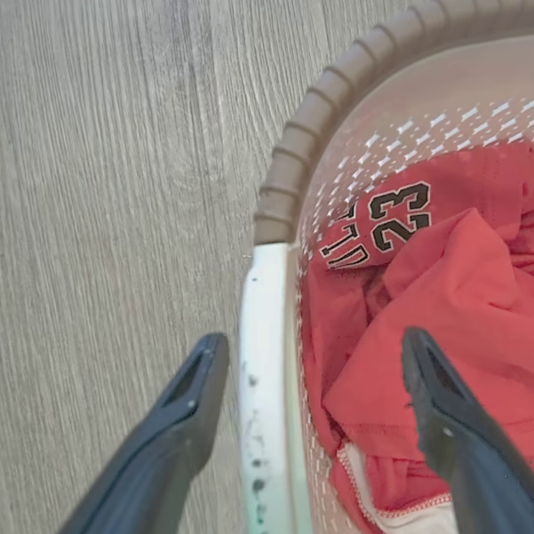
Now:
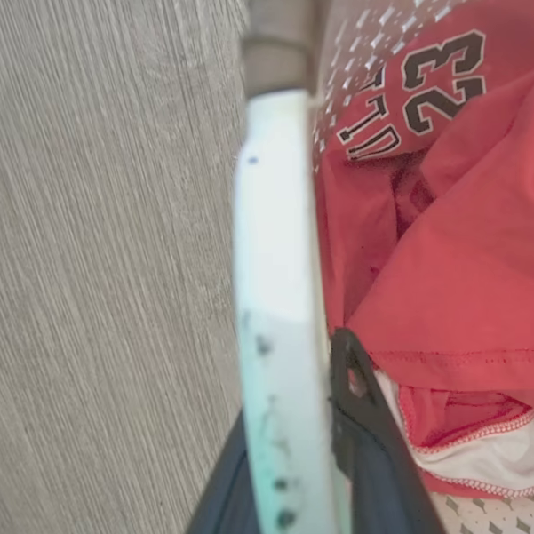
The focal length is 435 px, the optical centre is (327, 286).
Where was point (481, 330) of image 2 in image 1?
hidden
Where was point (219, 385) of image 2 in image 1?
[210, 468]
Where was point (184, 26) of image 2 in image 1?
[209, 147]
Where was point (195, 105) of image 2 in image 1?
[212, 211]
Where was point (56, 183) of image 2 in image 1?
[80, 270]
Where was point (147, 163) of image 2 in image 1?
[165, 258]
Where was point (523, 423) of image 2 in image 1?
hidden
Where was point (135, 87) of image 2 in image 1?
[162, 193]
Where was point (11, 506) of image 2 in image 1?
out of view
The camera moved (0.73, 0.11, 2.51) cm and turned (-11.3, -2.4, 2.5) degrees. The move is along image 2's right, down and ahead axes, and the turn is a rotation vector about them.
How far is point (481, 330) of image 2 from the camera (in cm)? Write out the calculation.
In image 1: hidden, so can't triangulate
Depth ≈ 14.4 cm
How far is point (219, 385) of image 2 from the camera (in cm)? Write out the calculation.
In image 1: (210, 468)
Lens distortion: small
Without the rotation = (210, 468) rotated by (11.3, 2.4, -2.5) degrees = (241, 377)
Disparity in x = 241 - 219 = 22 px
Pixels from centre = 241 - 327 = -86 px
Depth = (focal length * move right - pixels from centre * move ahead) / disparity = (435 * 0.73 - (-86) * 2.51) / 22 = (317.55 - (-215.86)) / 22 = 533.41 / 22 = 24.2 cm
